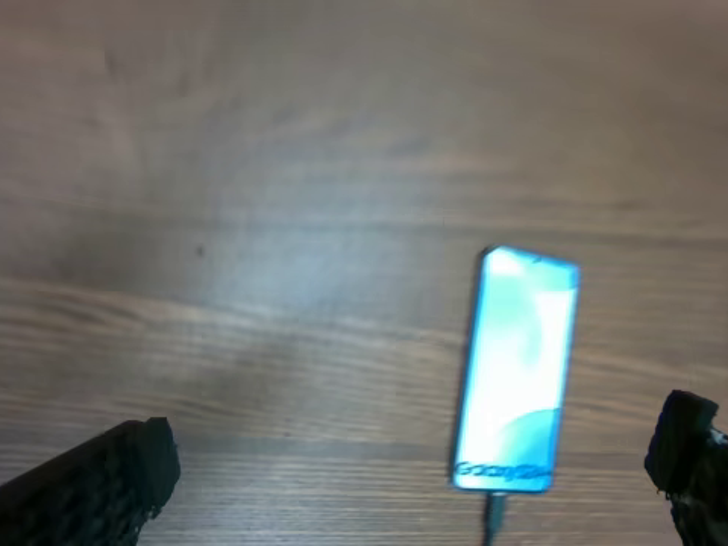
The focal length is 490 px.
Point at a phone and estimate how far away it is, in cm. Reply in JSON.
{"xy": [525, 298], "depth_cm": 33.2}
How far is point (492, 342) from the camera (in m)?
0.323
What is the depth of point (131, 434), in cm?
8.5
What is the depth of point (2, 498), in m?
0.065
